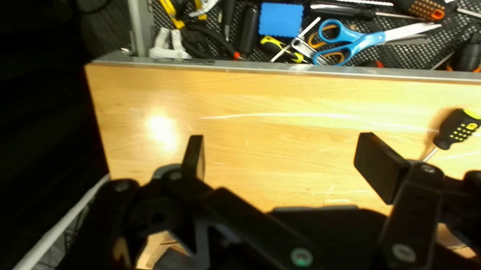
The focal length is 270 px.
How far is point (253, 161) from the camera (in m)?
0.441
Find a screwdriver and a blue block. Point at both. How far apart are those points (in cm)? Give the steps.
Screwdriver: at (461, 123), depth ≈ 36.3 cm
Blue block: at (281, 15), depth ≈ 41.2 cm
Gap in the image plane ≈ 28.4 cm
Depth gap = 41.2 - 36.3 = 4.9 cm
Total distance = √(gap in the image plane² + depth gap²) = √(28.4² + 4.9²) = 28.8 cm
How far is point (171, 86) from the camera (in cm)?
39.1
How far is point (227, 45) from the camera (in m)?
0.435
